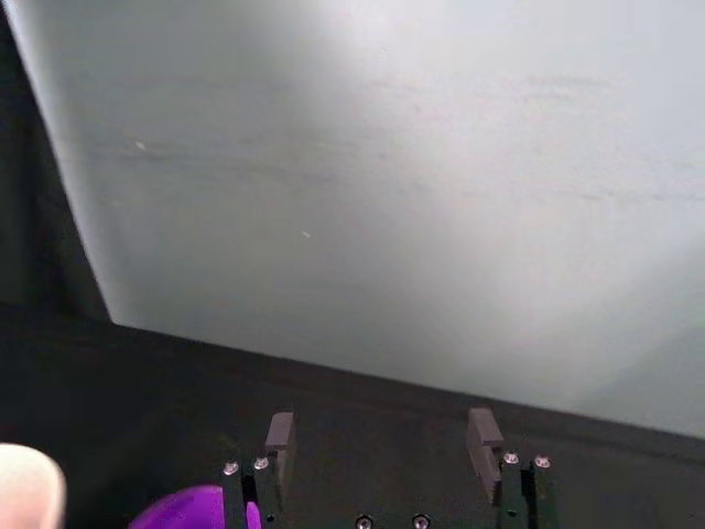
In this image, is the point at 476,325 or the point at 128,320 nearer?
the point at 476,325

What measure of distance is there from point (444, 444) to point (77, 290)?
743 millimetres

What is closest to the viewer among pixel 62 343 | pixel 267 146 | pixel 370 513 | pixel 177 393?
pixel 370 513

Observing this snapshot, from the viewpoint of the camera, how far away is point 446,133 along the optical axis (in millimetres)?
614

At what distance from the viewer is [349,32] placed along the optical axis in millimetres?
606

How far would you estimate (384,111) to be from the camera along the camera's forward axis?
0.629 metres

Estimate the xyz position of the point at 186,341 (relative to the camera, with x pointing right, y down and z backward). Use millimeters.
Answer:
(-188, 86, -493)

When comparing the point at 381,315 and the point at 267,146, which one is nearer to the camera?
the point at 267,146

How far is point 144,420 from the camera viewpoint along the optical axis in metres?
0.381

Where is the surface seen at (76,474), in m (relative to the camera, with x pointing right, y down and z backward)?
(-0.214, 0.163, -0.334)

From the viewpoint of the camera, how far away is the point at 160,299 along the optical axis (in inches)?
35.33

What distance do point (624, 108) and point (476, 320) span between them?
14.10 inches

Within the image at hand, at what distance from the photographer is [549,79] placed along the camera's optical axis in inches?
21.78

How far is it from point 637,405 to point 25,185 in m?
1.086

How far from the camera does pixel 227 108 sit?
701mm

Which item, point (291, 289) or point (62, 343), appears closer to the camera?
point (62, 343)

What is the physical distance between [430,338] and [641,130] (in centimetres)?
42.5

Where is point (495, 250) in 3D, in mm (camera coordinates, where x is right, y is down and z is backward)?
(216, -22, -653)

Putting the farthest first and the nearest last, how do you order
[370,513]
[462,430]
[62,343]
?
1. [62,343]
2. [462,430]
3. [370,513]

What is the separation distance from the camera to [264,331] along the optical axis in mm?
842

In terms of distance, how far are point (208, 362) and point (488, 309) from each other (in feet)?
1.438

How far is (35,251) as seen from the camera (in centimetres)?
78.4

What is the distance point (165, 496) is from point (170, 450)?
43mm
